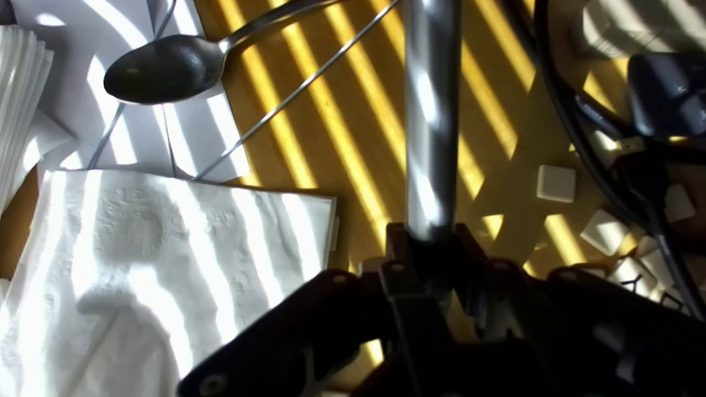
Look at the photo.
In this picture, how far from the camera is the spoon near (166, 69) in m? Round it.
0.23
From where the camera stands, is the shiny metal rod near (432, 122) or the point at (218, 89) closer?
shiny metal rod near (432, 122)
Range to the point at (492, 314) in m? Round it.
0.12
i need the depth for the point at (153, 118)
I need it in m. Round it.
0.23
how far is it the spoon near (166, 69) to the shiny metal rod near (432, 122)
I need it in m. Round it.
0.17
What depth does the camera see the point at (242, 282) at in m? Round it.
0.21
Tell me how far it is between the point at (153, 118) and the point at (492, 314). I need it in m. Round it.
0.21
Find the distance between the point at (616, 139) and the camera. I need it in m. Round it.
0.22
